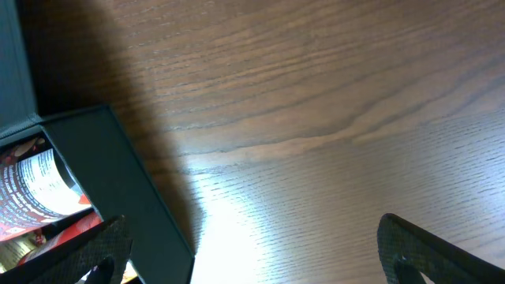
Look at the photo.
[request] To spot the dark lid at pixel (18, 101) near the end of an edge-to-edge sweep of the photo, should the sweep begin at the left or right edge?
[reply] Right.
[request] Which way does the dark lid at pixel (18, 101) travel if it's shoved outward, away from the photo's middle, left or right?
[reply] Left.
